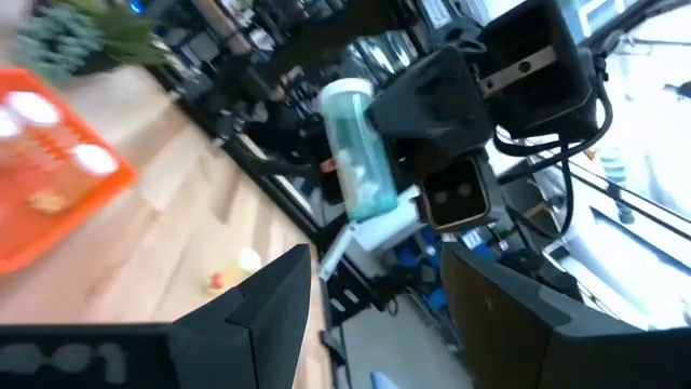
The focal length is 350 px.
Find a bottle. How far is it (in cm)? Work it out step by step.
Position in the image: (365, 178)
Endpoints: (341, 79), (373, 216)
Size in the image = sqrt((373 - 341)^2 + (216 - 79)^2) = 141 px
True size: about 6.6 cm
Depth = focal length * true size / size in the image = 350 * 6.6 / 141 = 16.4 cm
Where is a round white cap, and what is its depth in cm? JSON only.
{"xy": [94, 160], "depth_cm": 26.4}
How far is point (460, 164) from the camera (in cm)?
24.7
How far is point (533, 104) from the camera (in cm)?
19.9
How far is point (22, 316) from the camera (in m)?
0.220
